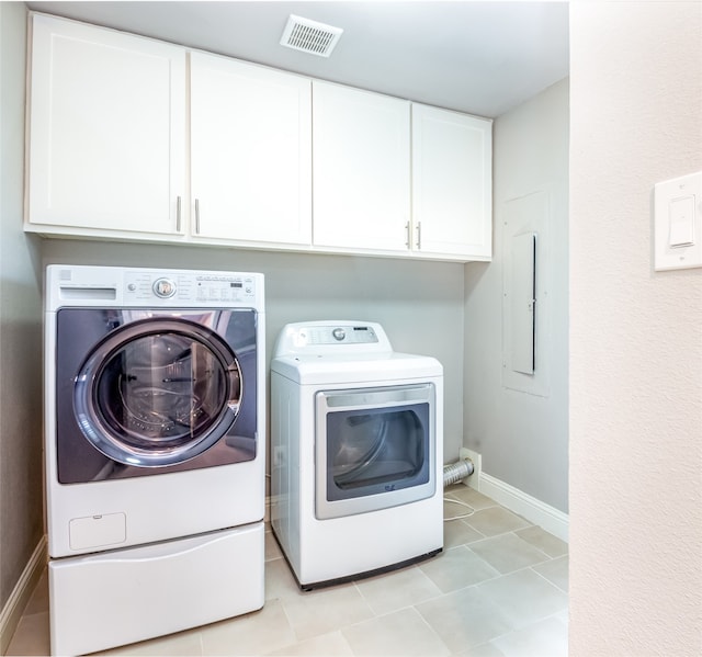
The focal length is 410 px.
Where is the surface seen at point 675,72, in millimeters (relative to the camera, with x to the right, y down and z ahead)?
(468, -369, 593)

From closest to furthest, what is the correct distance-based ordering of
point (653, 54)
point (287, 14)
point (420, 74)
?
point (653, 54) < point (287, 14) < point (420, 74)

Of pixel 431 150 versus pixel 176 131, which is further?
pixel 431 150

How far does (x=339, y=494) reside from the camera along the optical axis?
5.53ft

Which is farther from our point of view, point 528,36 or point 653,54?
point 528,36

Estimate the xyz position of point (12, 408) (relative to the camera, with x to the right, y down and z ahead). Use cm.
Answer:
(-126, 30, 153)

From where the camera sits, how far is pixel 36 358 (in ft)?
5.95

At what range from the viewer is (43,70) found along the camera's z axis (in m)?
1.59

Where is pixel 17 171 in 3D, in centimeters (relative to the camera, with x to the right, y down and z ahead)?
(-125, -58, 153)

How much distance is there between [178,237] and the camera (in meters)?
1.83

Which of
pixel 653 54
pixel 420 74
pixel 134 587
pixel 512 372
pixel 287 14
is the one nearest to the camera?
pixel 653 54

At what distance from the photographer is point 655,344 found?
0.62 meters

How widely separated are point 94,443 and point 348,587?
116 centimetres

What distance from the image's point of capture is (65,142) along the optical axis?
1626 mm

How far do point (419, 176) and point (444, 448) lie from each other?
1756 millimetres

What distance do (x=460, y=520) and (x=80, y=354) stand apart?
2032 millimetres

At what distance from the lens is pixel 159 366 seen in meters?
1.51

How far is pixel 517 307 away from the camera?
240 centimetres

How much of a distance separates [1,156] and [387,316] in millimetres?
1933

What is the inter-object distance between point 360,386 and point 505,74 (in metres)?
1.72

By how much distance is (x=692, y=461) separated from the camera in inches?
22.7

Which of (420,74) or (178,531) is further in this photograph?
(420,74)

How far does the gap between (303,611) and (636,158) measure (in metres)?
1.77
